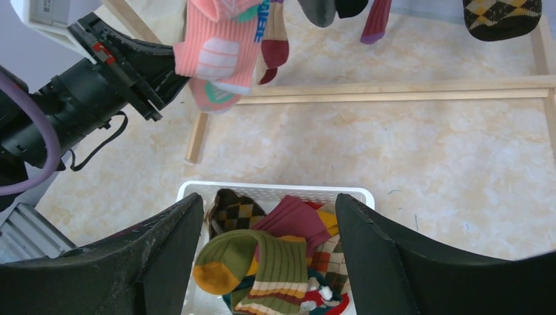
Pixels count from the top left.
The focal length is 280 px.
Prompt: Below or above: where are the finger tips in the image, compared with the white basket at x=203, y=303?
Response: Above.

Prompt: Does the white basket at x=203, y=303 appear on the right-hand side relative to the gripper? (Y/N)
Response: N.

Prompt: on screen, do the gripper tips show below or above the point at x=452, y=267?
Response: Above.

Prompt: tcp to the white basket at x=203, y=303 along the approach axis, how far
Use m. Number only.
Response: 0.038

